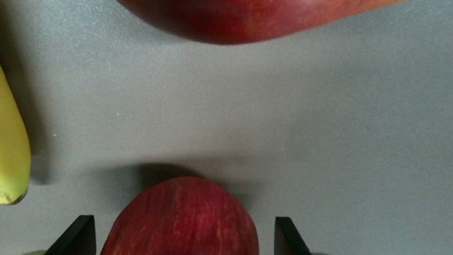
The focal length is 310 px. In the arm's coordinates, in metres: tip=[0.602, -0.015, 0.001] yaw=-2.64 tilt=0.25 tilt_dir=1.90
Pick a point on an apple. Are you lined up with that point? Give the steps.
Apple: at (178, 236)
Spot straight below the gripper: (186, 223)
Offset right in the image ≈ 0.003 m
Offset up in the image ≈ 0.035 m, ignoring height (the point only appears below the landing spot because of the viewpoint)
Image right, in the arm's axes = (cos(yaw), sin(yaw)) = (cos(-2.64), sin(-2.64)) = (-0.877, -0.481)
Image up, in the arm's axes = (-sin(yaw), cos(yaw)) = (0.481, -0.877)
Move = offset right × image right + offset up × image up = 0.003 × (-0.877, -0.481) + 0.035 × (0.481, -0.877) = (0.014, -0.032) m
New position = tip + move = (0.602, -0.015) + (0.014, -0.032) = (0.616, -0.047) m
Length of the move = √(0.014² + (-0.032)²) = 0.035 m
Lined up (within 0.02 m)? 0.035 ≥ 0.02, so no
